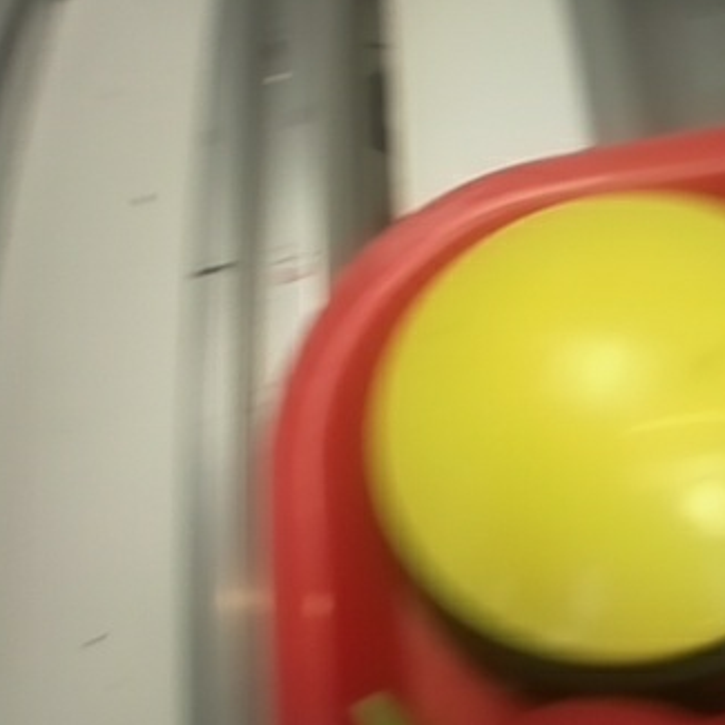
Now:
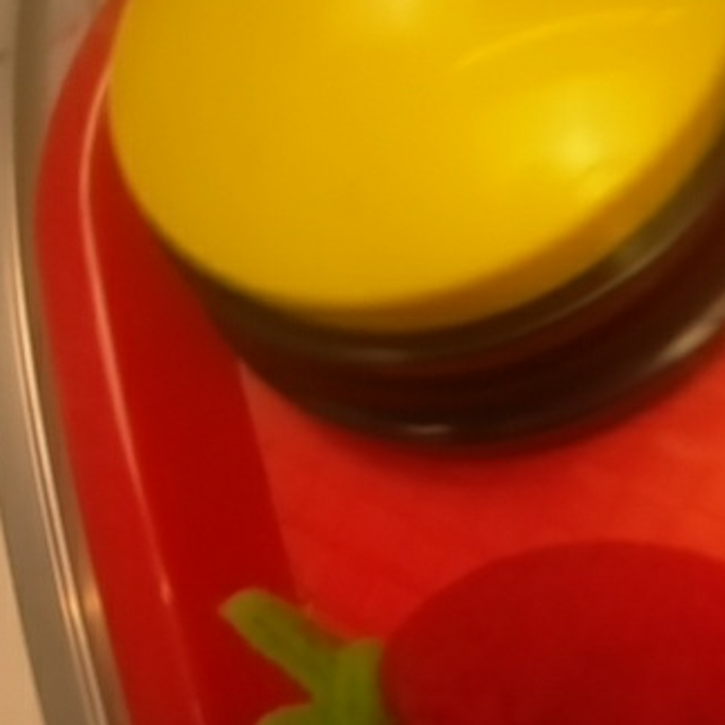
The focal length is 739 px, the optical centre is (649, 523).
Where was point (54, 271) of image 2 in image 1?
[280, 507]
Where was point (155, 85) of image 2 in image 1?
[425, 440]
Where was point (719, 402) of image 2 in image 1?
out of view
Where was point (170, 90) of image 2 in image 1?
[438, 449]
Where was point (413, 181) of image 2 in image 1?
[617, 577]
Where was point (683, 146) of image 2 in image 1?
out of view
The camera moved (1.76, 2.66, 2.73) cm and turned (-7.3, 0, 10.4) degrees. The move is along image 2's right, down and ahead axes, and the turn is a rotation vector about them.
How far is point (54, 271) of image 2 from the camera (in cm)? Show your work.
Same point in image 1: (280, 507)
Lens distortion: too large to triangulate
Depth ≈ 9.0 cm
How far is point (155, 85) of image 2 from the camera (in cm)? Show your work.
Same point in image 1: (425, 440)
Lens distortion: too large to triangulate
Depth ≈ 6.9 cm
